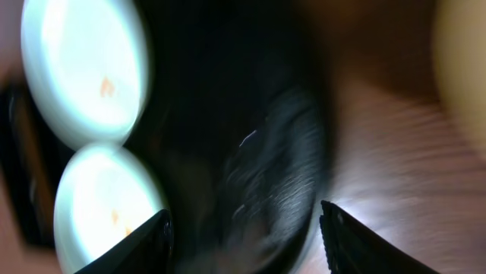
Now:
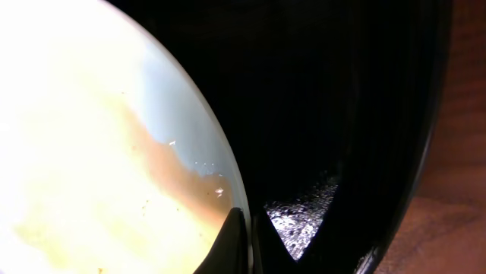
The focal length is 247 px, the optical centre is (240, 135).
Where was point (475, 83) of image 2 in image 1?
[372, 150]
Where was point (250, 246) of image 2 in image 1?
on the gripper
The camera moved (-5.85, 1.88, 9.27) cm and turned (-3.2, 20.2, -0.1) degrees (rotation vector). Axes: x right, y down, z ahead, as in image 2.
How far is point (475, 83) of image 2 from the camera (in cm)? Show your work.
Match in image 1: (372, 150)
Lens distortion: small
With the camera's turn undone = (372, 150) rotated by (3.2, -20.2, 0.1) degrees = (274, 135)
Parallax in x = 274 - 475 = -201 px
Pixels from centre = 274 - 240 = 34 px
Depth = (focal length × move right - pixels from centre × move ahead) / parallax = (247 × (-5.85) - 34 × 9.27) / (-201) = (-1444.95 - 315.18) / (-201) = -1760.13 / (-201) = 8.8 cm
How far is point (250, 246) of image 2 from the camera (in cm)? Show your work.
Match in image 1: it moves with the camera, so can't triangulate
Estimated depth ≈ 7.9 cm
